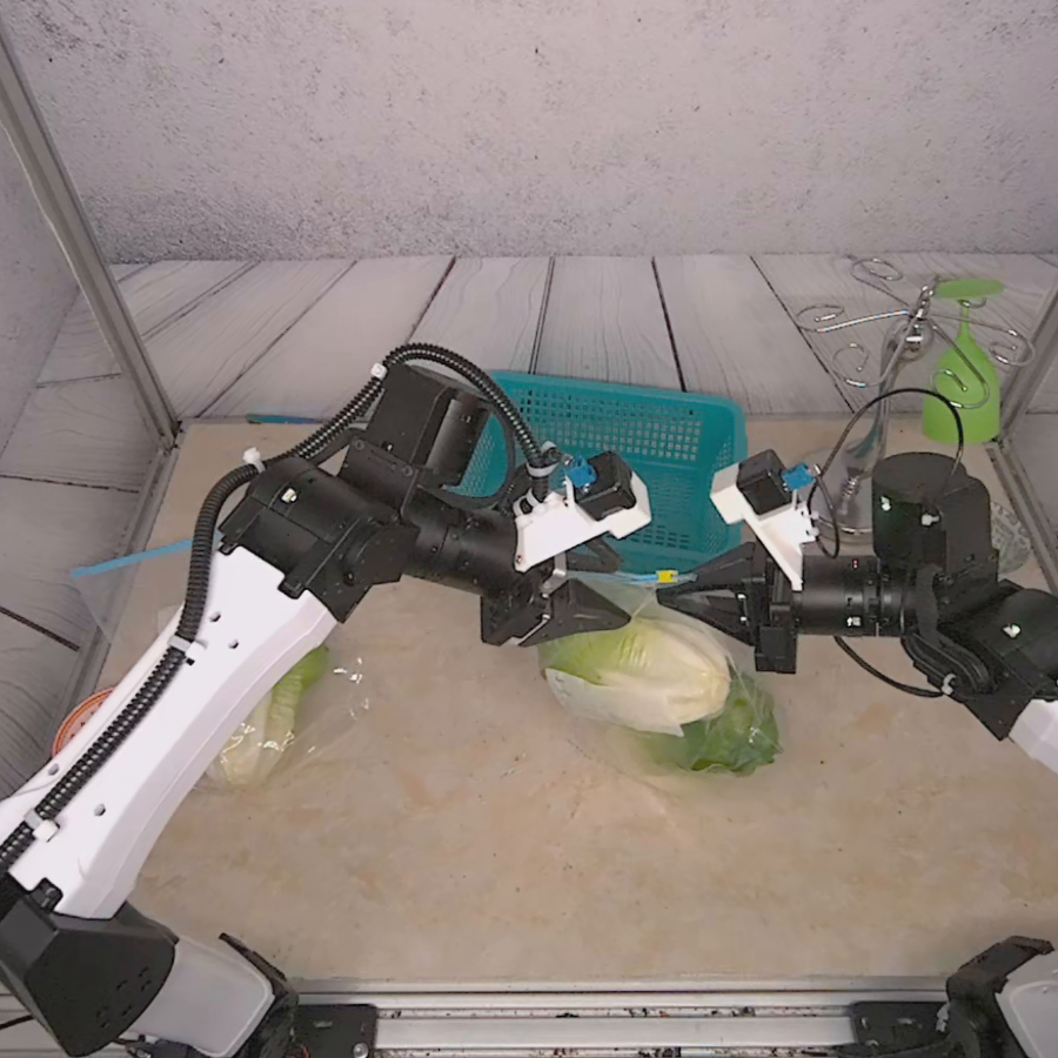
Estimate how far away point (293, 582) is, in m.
0.45
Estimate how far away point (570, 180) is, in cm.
100.8
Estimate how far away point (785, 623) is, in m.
0.59
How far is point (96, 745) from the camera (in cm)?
42.0
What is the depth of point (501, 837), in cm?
87.3
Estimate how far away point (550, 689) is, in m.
0.82
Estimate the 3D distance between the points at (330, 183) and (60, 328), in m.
0.36
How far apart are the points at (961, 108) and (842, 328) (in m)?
0.27
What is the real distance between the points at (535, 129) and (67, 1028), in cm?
87.0
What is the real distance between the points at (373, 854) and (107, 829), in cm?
50.5
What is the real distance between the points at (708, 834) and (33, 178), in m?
0.98
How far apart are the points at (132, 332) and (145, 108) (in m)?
0.30
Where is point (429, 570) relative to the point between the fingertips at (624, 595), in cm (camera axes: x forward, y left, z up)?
-8.2, 13.0, 2.6
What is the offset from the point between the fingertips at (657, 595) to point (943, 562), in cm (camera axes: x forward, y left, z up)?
-12.1, -15.9, 3.5
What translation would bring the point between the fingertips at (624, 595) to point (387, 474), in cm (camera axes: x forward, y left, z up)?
-12.2, 15.0, 8.6
